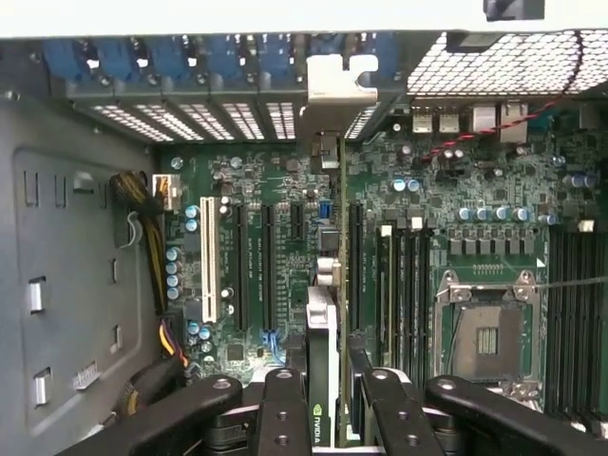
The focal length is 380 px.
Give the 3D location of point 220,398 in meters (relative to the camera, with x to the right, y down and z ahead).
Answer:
(-0.021, 0.042, 0.093)

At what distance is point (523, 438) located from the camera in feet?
0.264

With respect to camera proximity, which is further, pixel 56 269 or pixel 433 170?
pixel 433 170

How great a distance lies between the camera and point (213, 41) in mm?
140

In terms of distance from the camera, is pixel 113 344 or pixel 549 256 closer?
pixel 113 344

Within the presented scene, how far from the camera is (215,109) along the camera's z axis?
180 millimetres

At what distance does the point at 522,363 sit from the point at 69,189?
307 millimetres

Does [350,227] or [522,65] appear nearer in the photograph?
[522,65]

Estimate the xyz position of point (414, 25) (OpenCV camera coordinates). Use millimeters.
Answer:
(34, -64, 114)

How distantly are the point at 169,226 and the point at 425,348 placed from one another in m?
0.204

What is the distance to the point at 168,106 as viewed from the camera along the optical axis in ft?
0.572

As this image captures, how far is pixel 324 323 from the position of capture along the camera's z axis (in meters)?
0.141

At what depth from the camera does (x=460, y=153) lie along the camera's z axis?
253 millimetres

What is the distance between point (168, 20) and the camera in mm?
114

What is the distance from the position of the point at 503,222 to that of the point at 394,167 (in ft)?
0.287

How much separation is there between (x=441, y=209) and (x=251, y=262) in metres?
0.141

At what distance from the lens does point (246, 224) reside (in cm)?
26.5

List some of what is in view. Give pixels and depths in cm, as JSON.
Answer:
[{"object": "empty processor socket", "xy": [486, 332], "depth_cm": 26.8}, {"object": "gpu", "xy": [324, 327], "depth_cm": 13.9}]
